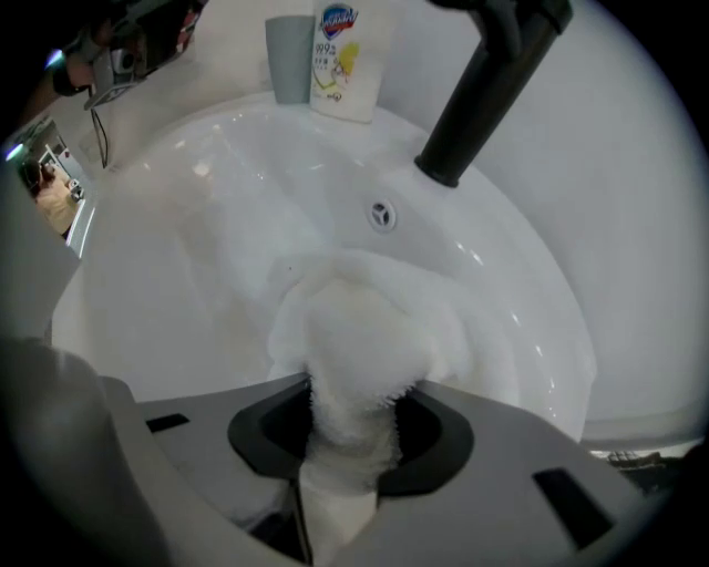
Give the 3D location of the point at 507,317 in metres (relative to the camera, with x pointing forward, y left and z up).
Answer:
(0.094, -0.111, -0.021)

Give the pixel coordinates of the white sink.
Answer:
[188,222]

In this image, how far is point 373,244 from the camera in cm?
14.9

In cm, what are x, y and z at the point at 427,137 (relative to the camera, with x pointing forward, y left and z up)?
(14.9, -8.7, 17.7)

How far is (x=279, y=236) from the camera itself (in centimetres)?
18.3

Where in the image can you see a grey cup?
[290, 57]

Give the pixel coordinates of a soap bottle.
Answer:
[347, 54]

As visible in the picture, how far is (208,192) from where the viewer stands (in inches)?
6.31

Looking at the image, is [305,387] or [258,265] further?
[258,265]

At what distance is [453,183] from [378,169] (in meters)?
0.07

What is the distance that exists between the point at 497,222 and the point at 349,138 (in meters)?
0.15

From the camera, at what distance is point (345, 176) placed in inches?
5.18

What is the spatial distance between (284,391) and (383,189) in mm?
145

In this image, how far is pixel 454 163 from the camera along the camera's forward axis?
10.1 centimetres

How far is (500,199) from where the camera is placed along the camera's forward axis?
127mm

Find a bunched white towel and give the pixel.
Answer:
[361, 320]

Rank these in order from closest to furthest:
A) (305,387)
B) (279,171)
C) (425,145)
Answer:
(305,387), (425,145), (279,171)

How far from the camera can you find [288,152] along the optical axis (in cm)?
15.0

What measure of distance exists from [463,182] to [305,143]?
0.523 feet

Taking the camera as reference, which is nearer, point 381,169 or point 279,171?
point 381,169

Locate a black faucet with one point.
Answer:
(487, 93)

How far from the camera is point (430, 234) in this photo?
111 mm
